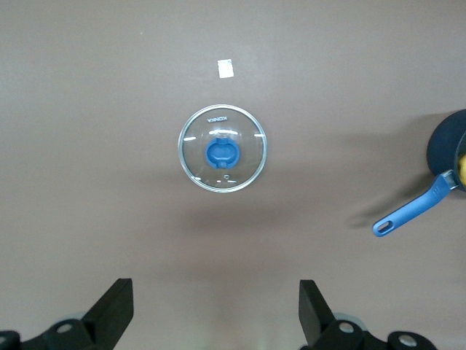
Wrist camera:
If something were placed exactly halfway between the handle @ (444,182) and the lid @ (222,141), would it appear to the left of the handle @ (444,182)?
yes
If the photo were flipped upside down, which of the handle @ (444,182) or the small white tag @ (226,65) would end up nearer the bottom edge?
the small white tag
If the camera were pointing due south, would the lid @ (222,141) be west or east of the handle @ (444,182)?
east
